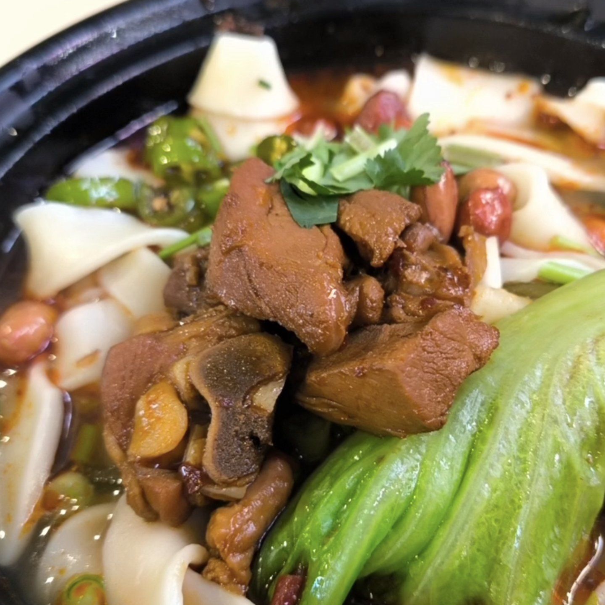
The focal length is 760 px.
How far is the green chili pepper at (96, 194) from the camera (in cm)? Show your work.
Edge pixels: (48, 189), (137, 198)
Physical size ≈ 2.3 cm
Apparent size = √((137 − 48)² + (198 − 189)²) = 89 px
Depth = focal length × physical size ÷ apparent size = 760 × 2.3 ÷ 89 = 19.6 cm
